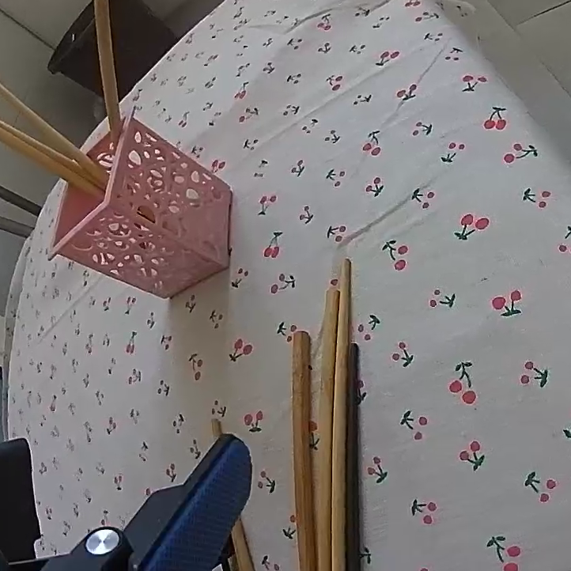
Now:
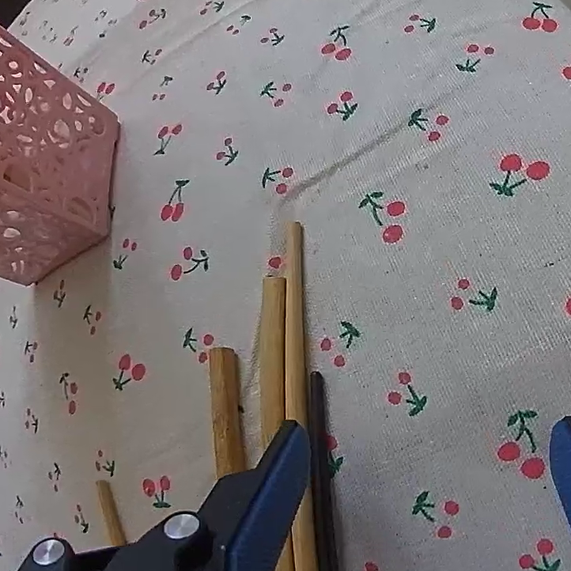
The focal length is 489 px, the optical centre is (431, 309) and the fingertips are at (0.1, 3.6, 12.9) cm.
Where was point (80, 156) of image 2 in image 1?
[206, 214]
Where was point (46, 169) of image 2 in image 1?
[187, 222]
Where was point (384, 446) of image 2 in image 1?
[388, 385]
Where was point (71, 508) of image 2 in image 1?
[188, 442]
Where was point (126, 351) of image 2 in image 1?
[239, 337]
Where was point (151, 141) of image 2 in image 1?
[255, 205]
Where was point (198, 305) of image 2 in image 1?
[287, 308]
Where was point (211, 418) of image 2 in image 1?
[292, 373]
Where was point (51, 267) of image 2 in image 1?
[184, 286]
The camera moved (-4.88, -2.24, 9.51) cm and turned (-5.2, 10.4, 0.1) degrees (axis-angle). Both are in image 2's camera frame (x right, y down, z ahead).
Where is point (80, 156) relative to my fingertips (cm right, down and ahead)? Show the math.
Match in image 1: (206, 214)
Lens distortion: too large to triangulate
Depth by eye ≈ 15.7 cm
Right of the camera ≈ -14.6 cm
Down from the camera ≈ -6.3 cm
Offset = (right, down, depth) - fingertips = (-14.6, -6.3, 15.7) - (0.1, 3.6, 12.9) = (-14.7, -9.9, 2.8) cm
Would the fingertips close on that exact spot? no
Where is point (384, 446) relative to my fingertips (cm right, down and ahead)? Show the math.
Match in image 1: (388, 385)
Lens distortion: small
With the camera's turn undone = (388, 385) rotated by (5.2, -10.4, -0.1) degrees = (297, 342)
Shift in y = 342 - 446 = -104 px
Pixels from centre = 342 - 309 = 33 px
Depth = (focal length · move down - pixels from centre · move ahead) / shift = (489 · (-2.24) - 33 · 9.51) / (-104) = (-1095.36 - 313.83) / (-104) = -1409.19 / (-104) = 13.5 cm
Right of the camera = (x - centre x) · depth / focal length = (384 - 431) · 13.5 / 489 = -1.3 cm
Down from the camera = (y - centre y) · depth / focal length = (446 - 309) · 13.5 / 489 = 3.8 cm
Offset = (right, down, depth) - fingertips = (-1.3, 3.8, 13.5) - (0.1, 3.6, 12.9) = (-1.4, 0.2, 0.6) cm
Would the fingertips close on that exact spot? maybe
